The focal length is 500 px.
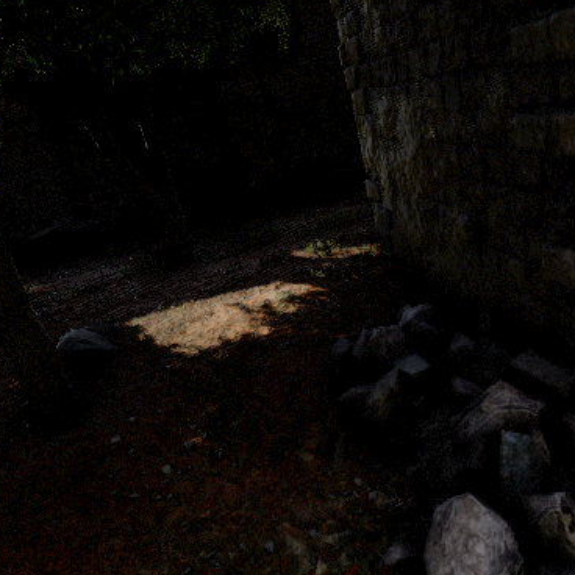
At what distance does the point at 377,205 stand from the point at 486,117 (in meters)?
4.34

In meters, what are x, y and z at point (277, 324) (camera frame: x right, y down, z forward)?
(-0.13, 0.56, 7.95)

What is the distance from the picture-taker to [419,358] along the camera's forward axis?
5.73 metres

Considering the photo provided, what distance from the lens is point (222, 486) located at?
5.17 meters

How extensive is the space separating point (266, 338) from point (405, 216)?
313cm

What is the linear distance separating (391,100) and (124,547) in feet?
21.7

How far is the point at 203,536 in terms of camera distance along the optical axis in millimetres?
4755

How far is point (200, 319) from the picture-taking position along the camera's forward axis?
8.83m

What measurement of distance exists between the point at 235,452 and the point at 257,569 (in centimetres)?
129

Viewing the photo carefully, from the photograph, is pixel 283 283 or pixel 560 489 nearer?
pixel 560 489

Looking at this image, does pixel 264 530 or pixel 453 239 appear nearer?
pixel 264 530

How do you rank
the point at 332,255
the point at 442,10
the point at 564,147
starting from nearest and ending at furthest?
the point at 564,147
the point at 442,10
the point at 332,255

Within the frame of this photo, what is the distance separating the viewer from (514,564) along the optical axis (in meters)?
3.86

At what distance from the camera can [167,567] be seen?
4.55 meters

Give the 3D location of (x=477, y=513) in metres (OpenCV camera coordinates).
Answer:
(1.58, 1.86, 4.08)

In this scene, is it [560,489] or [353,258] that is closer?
[560,489]

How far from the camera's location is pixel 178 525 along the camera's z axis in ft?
16.0

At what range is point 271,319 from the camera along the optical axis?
811cm

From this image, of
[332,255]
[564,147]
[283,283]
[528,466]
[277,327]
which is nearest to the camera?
[564,147]

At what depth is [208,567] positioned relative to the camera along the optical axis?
4470 mm

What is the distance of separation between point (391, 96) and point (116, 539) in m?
6.65

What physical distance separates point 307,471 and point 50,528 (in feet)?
8.13

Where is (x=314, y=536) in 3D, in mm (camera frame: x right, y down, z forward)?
(267, 2241, 4601)
